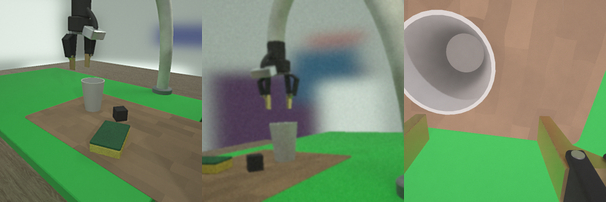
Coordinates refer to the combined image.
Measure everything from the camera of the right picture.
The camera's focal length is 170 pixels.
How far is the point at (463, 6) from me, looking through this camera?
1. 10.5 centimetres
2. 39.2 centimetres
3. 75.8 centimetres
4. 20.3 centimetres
4

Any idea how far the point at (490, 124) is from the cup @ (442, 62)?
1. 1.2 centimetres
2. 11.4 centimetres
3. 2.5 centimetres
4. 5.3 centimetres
2

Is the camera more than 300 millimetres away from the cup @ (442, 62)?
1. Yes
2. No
2

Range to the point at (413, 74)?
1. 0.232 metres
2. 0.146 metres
2

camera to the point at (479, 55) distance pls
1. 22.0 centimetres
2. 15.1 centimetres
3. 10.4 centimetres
1

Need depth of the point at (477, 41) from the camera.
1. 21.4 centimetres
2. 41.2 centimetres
1

